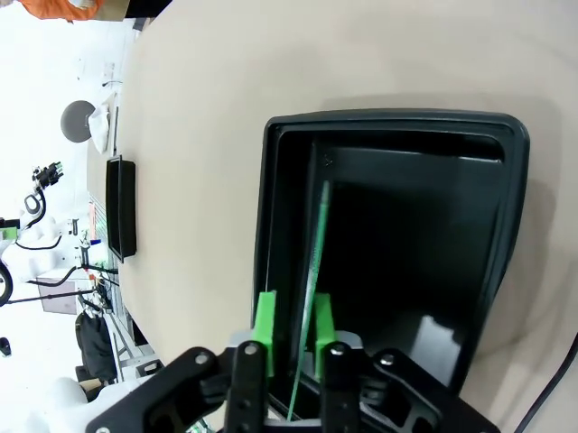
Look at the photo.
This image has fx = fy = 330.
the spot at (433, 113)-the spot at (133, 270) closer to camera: the spot at (433, 113)
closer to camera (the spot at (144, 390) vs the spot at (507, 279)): the spot at (144, 390)
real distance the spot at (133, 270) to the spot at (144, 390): 558 millimetres
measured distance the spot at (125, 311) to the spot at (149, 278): 1350 millimetres
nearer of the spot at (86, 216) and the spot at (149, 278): the spot at (149, 278)
